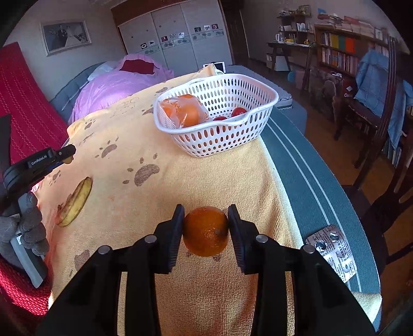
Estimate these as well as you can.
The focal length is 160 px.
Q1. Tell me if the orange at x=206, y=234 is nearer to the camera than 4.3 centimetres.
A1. No

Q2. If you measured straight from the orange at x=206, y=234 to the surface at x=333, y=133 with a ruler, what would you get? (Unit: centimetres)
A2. My estimate is 169.3 centimetres.

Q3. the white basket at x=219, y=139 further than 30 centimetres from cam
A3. No

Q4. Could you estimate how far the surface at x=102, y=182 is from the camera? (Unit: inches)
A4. 9.7 inches or so.

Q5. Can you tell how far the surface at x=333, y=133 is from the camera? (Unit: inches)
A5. Close to 45.6 inches.

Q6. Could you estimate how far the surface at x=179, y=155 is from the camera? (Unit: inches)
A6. That's 9.6 inches.

